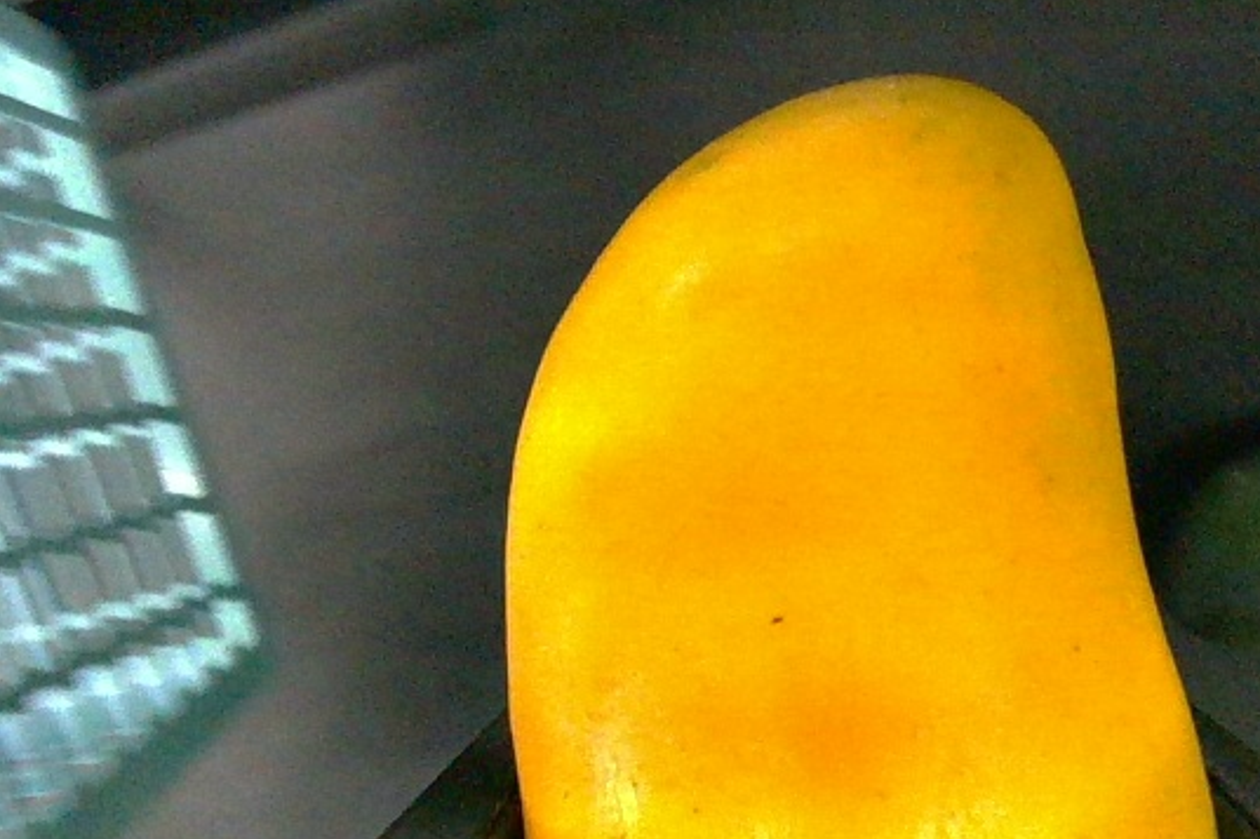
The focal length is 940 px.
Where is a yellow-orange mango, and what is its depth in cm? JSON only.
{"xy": [842, 591], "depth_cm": 6.7}
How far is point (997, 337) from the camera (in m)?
0.068
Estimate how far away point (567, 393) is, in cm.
7.3
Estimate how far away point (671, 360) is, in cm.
6.9
